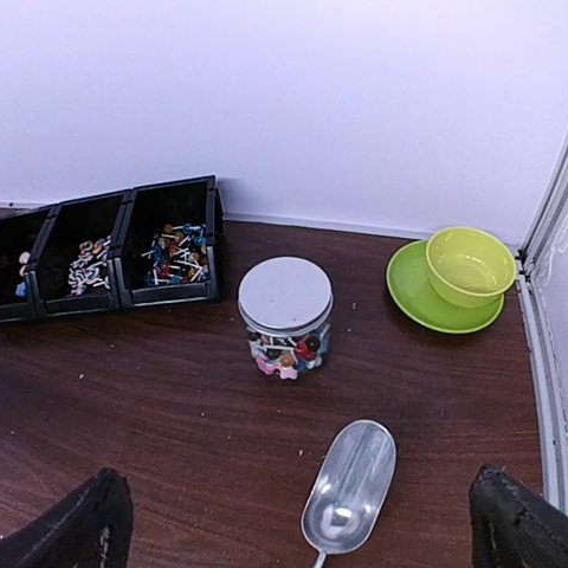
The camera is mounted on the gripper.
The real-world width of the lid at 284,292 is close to 8.2 centimetres.
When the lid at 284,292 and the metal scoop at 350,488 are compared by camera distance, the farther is the lid.
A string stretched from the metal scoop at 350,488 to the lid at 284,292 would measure 17.9 centimetres.
